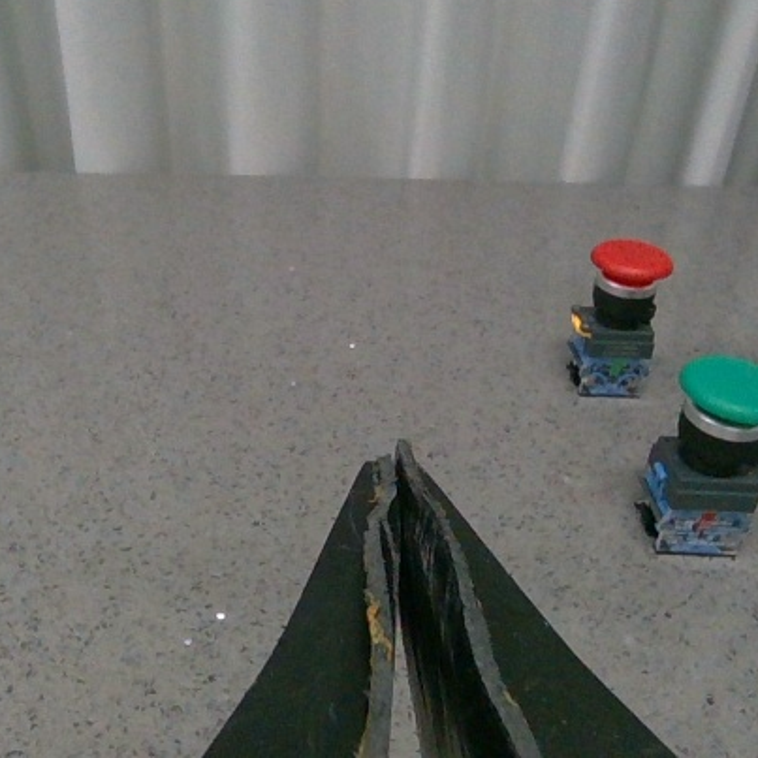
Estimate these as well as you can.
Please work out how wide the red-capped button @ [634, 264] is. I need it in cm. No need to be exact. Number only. 4
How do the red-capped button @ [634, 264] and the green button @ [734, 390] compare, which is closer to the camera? green button
